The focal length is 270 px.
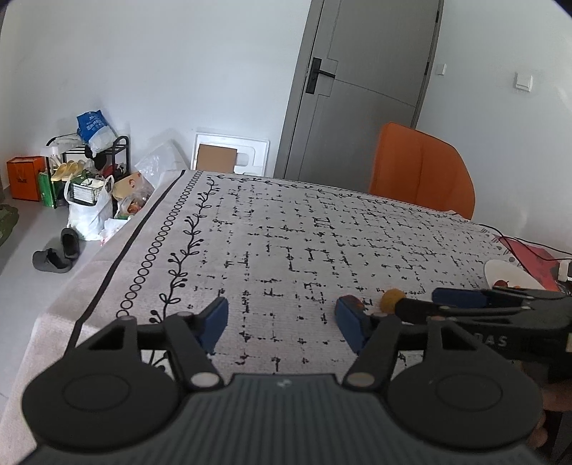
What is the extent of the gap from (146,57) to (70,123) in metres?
0.747

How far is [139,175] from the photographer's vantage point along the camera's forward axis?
4.686 feet

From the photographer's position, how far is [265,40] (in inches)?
48.69

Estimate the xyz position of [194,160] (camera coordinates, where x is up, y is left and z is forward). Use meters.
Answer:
(0.494, 0.564, 1.561)

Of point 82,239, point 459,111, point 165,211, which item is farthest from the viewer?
point 82,239

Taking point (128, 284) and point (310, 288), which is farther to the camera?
point (310, 288)

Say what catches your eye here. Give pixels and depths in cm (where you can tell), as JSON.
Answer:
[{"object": "plate", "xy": [508, 272], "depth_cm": 30.7}, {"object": "orange chair", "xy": [422, 172], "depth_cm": 78.8}, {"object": "yellow fruit", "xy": [391, 299]}]

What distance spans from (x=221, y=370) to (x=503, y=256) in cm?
57.1

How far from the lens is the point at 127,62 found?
3.871ft

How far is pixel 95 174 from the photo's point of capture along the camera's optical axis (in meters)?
1.302

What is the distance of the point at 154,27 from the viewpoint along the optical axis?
42.65 inches

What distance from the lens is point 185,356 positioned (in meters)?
0.068

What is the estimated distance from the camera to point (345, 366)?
18.2 cm

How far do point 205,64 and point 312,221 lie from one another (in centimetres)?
145.8

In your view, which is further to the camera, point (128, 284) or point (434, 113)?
point (434, 113)

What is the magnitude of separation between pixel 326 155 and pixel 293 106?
0.389 meters

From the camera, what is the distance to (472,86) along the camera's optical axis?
100.1 cm

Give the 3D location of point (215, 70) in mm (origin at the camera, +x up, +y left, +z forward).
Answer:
(998, 406, 1314)
